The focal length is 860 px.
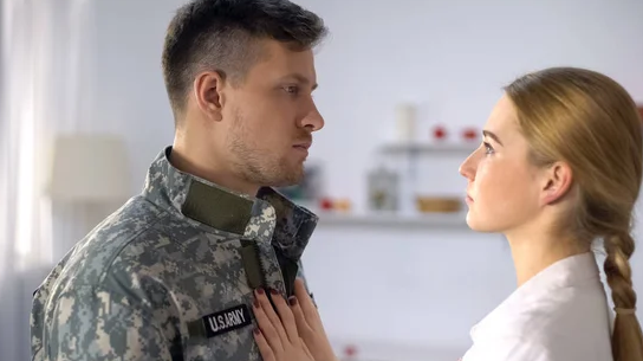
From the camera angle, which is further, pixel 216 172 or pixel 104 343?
pixel 216 172

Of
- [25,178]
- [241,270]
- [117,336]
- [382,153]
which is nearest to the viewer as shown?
[117,336]

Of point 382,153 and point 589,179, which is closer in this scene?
point 589,179

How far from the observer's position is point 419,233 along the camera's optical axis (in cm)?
483

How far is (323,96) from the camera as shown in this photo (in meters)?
4.98

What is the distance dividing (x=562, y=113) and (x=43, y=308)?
93 cm

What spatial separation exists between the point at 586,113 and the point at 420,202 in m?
3.29

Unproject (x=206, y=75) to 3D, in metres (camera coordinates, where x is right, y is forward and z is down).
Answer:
(-0.21, 1.55, -0.19)

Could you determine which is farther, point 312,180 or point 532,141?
point 312,180

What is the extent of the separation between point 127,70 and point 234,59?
12.5ft

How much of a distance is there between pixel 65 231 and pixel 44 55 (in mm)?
901

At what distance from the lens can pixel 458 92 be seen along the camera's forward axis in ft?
15.6

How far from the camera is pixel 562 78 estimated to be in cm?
145

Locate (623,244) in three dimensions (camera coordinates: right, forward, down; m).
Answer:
(0.52, 1.49, 0.11)

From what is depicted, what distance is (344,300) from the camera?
16.3ft

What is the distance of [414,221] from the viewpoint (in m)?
4.79

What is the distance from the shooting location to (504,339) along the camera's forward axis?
1.36m

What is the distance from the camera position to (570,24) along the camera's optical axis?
4613mm

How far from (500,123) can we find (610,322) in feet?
1.27

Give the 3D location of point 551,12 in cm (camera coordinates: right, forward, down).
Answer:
(124, 464, -90)

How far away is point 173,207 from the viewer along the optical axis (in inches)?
57.5

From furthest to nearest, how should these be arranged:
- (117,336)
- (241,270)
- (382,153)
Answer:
(382,153) > (241,270) > (117,336)

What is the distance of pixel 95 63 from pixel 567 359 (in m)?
4.14
